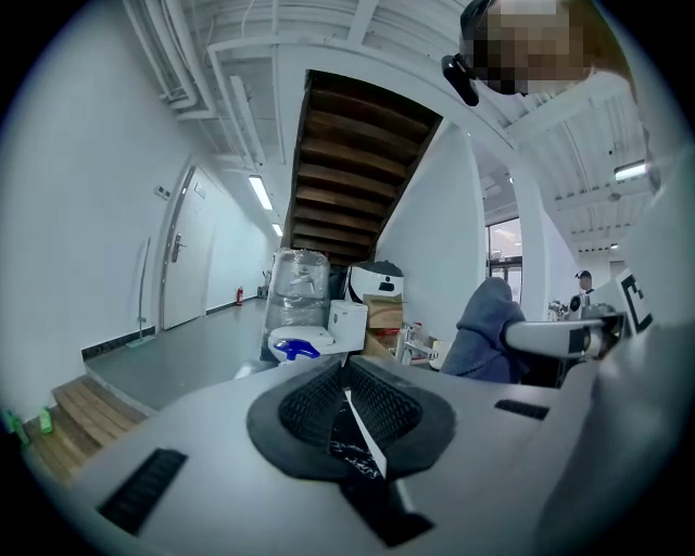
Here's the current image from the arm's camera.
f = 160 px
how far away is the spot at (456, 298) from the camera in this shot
approximately 1.05 m
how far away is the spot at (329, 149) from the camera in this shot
approximately 1.38 m
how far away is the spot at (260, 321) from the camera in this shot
approximately 2.64 m
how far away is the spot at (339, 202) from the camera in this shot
approximately 1.86 m
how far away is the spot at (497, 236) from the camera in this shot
approximately 4.51 m
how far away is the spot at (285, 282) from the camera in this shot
approximately 1.37 m
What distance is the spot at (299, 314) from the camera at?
approximately 1.36 m
